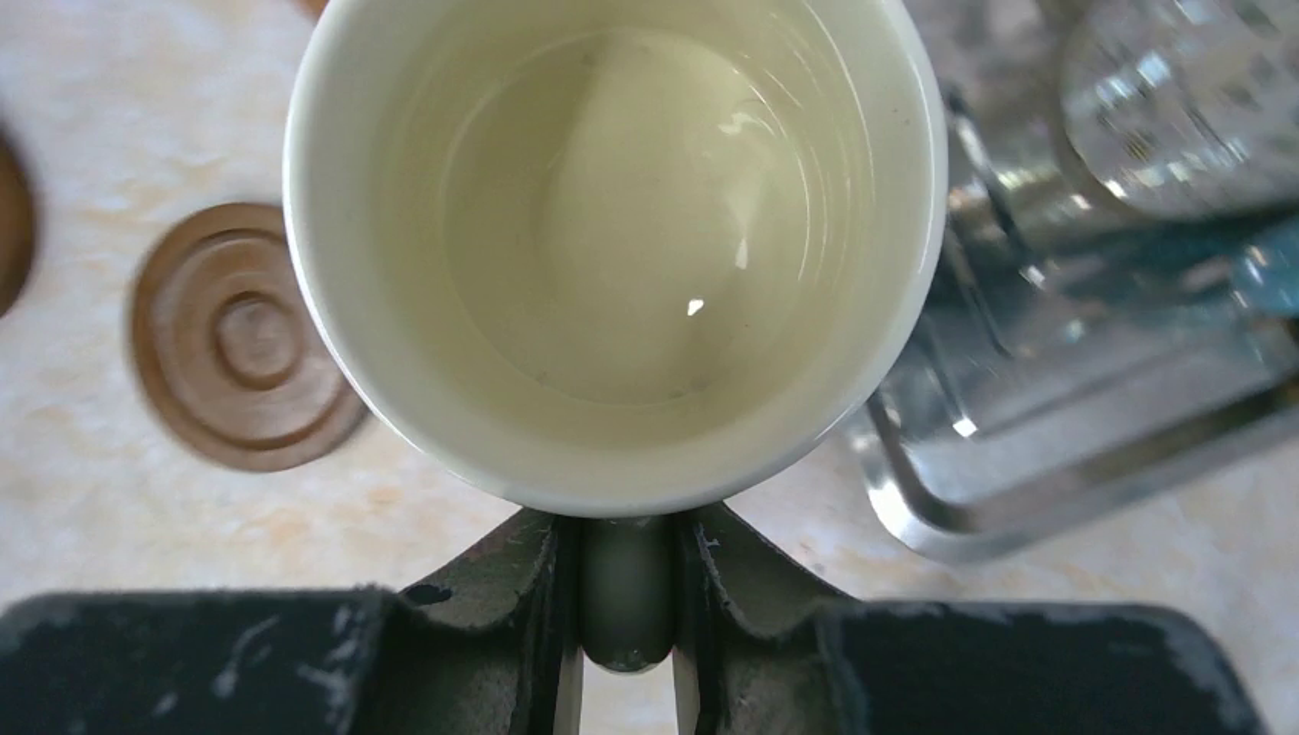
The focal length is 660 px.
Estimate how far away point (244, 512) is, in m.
0.290
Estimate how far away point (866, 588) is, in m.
0.267
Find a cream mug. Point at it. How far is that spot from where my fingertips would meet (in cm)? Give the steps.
Where the fingertips would meet: pixel (632, 463), depth ≈ 14.9 cm
Cream mug: pixel (615, 187), depth ≈ 12.1 cm
Forward = object depth - fingertip depth = 12.1 - 14.9 = -2.8 cm
Right of the fingertips ≈ -0.2 cm
Down from the fingertips ≈ -5.4 cm
Distance = √(forward² + right² + down²) = √((-2.8)² + (-0.2)² + (-5.4)²) = 6.1 cm
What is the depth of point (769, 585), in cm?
7.6
